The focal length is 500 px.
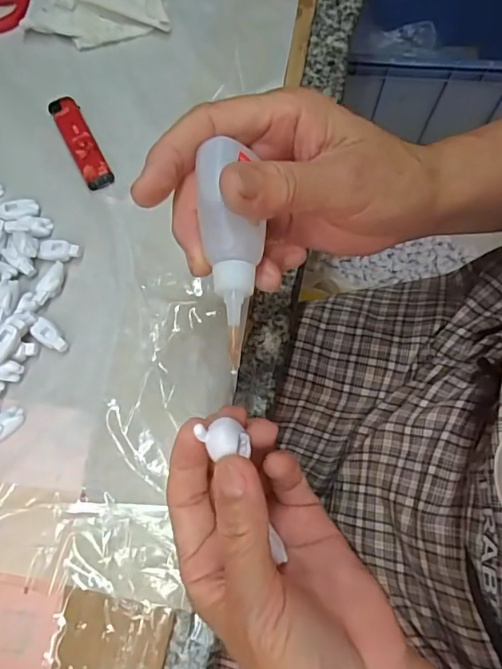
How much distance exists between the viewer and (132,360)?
0.289 m

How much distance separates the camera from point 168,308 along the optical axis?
30.1cm

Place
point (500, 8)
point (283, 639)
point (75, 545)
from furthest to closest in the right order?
point (500, 8) > point (75, 545) > point (283, 639)

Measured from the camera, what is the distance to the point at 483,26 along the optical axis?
4.645 ft

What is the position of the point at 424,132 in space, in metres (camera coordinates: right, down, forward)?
(0.383, -0.446, 1.137)

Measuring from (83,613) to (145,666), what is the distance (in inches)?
1.54

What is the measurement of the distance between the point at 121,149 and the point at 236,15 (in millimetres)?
155

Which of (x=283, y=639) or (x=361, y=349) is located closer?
(x=283, y=639)

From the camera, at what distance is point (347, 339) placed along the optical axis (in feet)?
1.260

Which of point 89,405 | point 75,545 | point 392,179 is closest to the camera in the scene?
point 392,179

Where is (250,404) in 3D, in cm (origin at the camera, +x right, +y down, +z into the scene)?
(-0.1, 4.1, 29.0)

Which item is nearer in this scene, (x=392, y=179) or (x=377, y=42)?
(x=392, y=179)

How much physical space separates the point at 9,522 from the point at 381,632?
188mm

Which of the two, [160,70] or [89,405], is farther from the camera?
[160,70]

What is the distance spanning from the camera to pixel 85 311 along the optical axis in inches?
11.86

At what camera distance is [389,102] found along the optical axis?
1.089 m

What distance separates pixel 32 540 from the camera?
251 millimetres

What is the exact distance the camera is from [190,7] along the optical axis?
1.309 feet

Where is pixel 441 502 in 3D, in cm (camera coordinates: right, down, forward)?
(11.6, 10.3, 30.8)

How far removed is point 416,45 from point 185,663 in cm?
153.1

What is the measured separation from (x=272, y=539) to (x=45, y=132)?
308mm

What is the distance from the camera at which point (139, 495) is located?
26.2cm

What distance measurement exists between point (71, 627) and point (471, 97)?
3.871 feet
